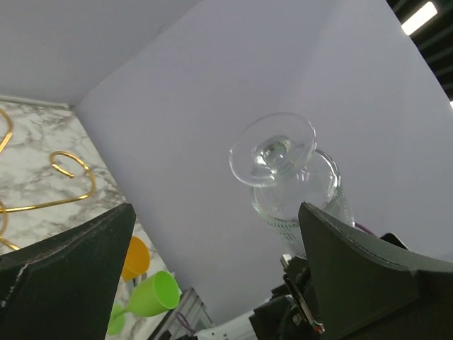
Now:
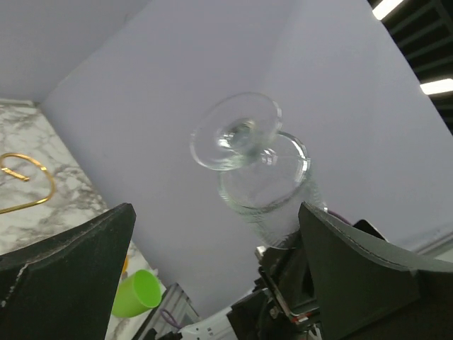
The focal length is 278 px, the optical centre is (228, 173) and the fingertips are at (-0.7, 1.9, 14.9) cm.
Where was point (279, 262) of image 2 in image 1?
[305, 272]
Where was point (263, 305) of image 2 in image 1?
[286, 311]
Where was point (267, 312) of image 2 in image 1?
[289, 318]
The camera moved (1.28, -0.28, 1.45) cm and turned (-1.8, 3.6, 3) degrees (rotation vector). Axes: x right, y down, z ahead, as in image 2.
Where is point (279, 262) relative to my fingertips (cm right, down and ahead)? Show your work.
Match in image 1: (305, 272)
Lens distortion: small
Without the rotation = (305, 272) rotated by (1.8, -3.6, -3) degrees = (290, 257)
Disparity in x = 290 - 279 = 11 px
Pixels from centre = 290 - 228 = 62 px
Depth = (focal length * move right - pixels from centre * move ahead) / disparity = (278 * 1.28 - 62 * 1.45) / 11 = (355.84 - 89.9) / 11 = 265.94 / 11 = 24.2 cm
Right of the camera = (x - centre x) * depth / focal length = (279 - 228) * 24.2 / 278 = 4.4 cm
Down from the camera = (y - centre y) * depth / focal length = (262 - 173) * 24.2 / 278 = 7.7 cm
Offset = (right, down, depth) - fingertips = (4.4, 7.7, 24.2) - (-0.7, 1.9, 14.9) = (5.1, 5.8, 9.3) cm
Would closing now pinch that exact spot? no
